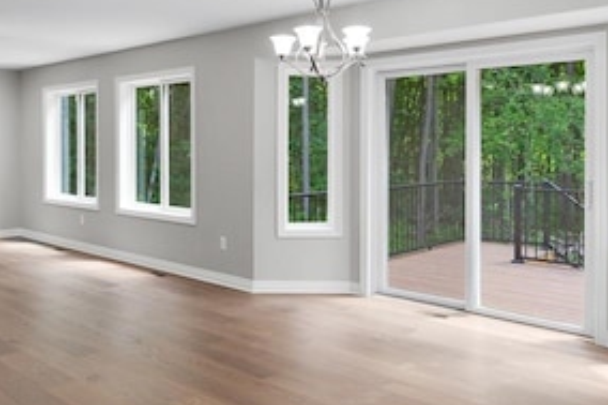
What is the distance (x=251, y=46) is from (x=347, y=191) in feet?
5.24

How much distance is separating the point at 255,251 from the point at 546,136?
2.63 metres

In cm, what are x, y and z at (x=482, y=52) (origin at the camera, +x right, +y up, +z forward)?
(134, 116, 514)

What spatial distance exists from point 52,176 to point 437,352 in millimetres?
6353

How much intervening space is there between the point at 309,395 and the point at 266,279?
8.22ft

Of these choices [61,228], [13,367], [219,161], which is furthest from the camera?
[61,228]

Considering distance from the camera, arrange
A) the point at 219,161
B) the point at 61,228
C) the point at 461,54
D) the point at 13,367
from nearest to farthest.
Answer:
the point at 13,367, the point at 461,54, the point at 219,161, the point at 61,228

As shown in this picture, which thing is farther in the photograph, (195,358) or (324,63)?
(324,63)

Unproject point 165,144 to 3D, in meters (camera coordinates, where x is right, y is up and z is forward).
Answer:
(-1.57, 0.66, 7.21)

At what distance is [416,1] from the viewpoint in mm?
4874

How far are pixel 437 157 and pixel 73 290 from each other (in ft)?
11.4

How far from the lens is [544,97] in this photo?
199 inches

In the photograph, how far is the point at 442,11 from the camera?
15.6ft

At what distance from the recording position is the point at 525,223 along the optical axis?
210 inches

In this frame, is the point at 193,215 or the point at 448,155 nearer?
the point at 448,155

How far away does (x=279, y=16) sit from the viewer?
5.62 metres

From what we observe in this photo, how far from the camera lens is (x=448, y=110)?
18.0ft

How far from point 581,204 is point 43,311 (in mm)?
4155

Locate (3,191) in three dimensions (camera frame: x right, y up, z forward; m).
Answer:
(-4.37, 0.16, 9.10)

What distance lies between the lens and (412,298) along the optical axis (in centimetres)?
578

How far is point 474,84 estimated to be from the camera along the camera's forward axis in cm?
527

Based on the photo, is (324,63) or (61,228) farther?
(61,228)

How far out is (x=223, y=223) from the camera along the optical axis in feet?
20.8
